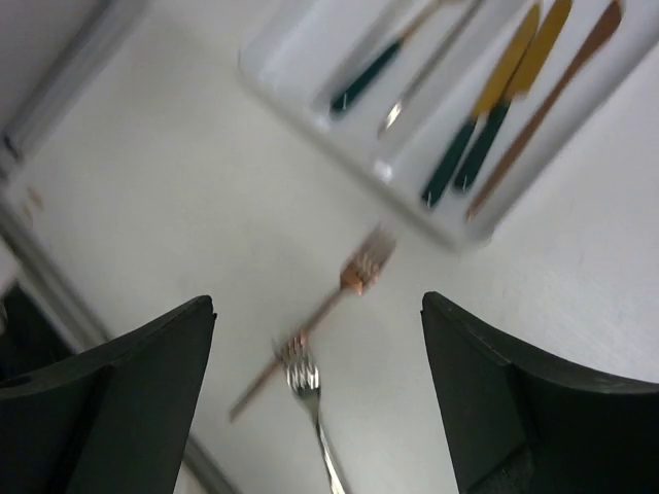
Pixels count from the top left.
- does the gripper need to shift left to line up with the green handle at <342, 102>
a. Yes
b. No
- b. No
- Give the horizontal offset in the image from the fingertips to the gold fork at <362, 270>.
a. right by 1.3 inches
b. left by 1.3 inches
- a. right by 1.3 inches
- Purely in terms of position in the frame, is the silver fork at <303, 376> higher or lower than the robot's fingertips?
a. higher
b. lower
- b. lower
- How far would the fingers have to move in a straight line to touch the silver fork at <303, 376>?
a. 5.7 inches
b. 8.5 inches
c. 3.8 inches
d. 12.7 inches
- b. 8.5 inches
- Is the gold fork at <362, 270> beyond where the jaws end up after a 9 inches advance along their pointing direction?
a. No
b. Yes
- a. No
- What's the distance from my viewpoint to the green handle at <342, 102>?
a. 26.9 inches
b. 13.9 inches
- b. 13.9 inches
